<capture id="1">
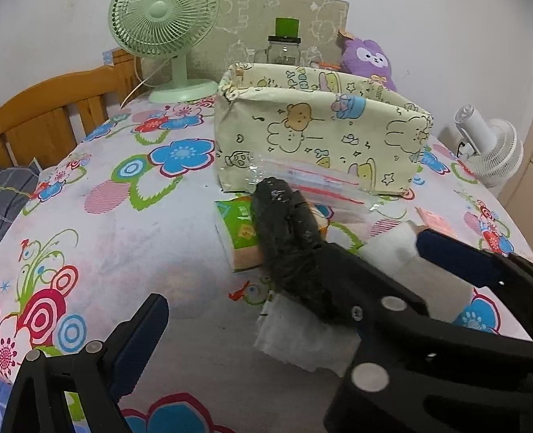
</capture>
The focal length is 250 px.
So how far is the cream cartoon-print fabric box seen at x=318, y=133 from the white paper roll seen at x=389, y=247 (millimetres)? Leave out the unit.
103
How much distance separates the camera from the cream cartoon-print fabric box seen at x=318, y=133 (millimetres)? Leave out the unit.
187
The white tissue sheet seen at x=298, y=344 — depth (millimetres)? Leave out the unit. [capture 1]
110
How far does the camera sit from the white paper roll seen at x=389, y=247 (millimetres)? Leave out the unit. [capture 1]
159
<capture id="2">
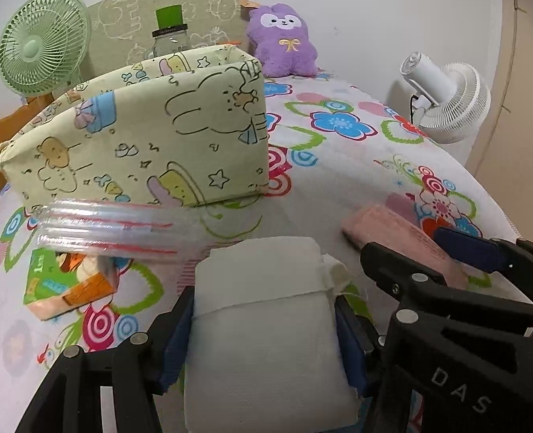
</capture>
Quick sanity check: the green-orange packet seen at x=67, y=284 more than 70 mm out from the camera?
yes
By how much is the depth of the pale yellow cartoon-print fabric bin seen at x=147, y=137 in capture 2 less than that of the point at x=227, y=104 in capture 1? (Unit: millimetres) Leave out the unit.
35
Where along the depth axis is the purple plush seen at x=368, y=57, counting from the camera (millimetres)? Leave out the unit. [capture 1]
480
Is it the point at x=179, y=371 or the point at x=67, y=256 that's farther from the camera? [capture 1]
point at x=67, y=256
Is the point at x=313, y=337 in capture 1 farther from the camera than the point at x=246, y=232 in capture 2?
no
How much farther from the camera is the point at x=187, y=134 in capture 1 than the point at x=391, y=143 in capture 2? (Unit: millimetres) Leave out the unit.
82
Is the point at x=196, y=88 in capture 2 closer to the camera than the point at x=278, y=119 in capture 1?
yes
